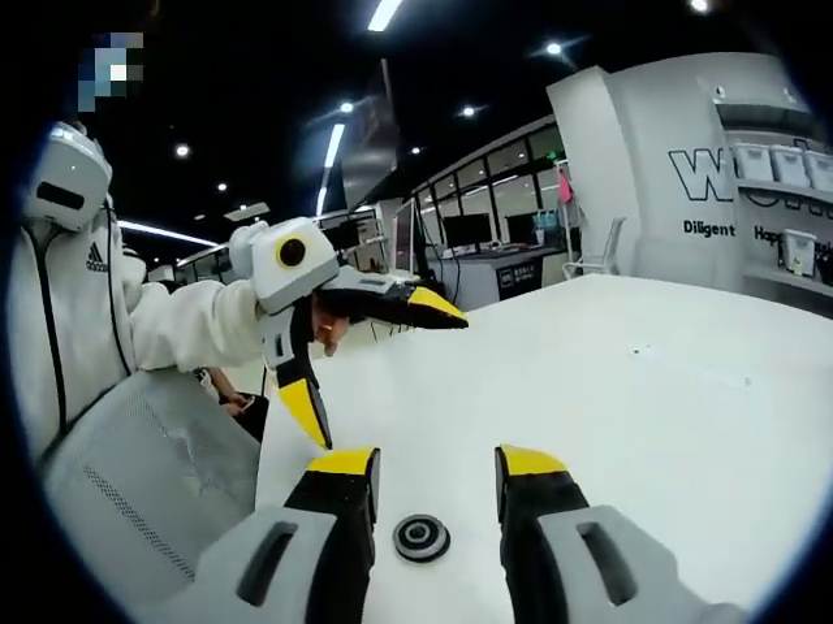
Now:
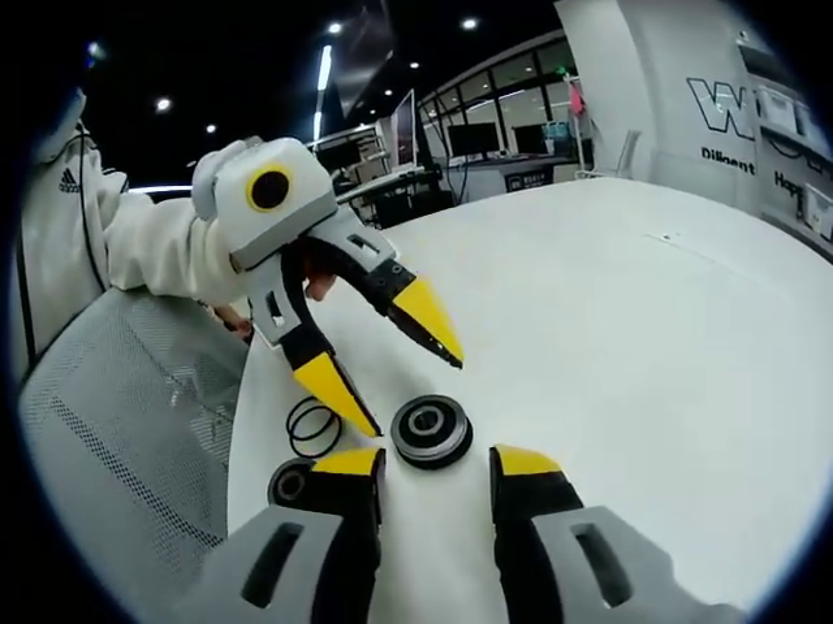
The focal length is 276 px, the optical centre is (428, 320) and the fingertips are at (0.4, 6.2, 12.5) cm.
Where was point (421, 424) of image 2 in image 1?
[413, 535]
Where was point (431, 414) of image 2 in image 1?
[421, 528]
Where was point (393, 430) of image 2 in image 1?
[394, 536]
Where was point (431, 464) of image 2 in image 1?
[420, 560]
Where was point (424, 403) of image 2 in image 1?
[417, 520]
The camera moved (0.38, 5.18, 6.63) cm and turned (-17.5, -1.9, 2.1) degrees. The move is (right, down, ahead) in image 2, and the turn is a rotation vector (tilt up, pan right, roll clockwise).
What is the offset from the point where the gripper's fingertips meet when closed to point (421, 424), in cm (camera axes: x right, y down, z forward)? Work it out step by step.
In image 1: (413, 535)
Lens distortion: too large to triangulate
Depth ~ 13.9 cm
Right of the camera ~ -0.4 cm
Down from the camera ~ 5.5 cm
From the fingertips = (right, down, depth) - fingertips = (-0.4, 5.5, 13.9) - (0.4, 6.2, 12.5) = (-0.8, -0.7, 1.4) cm
If I closed now, would that point be between the fingertips? maybe
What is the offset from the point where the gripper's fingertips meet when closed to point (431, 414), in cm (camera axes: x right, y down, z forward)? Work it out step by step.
In image 1: (421, 528)
Lens distortion: too large to triangulate
Depth ~ 14.3 cm
Right of the camera ~ 0.1 cm
Down from the camera ~ 5.1 cm
From the fingertips = (right, down, depth) - fingertips = (0.1, 5.1, 14.3) - (0.4, 6.2, 12.5) = (-0.3, -1.1, 1.8) cm
If I closed now, would that point be between the fingertips? no
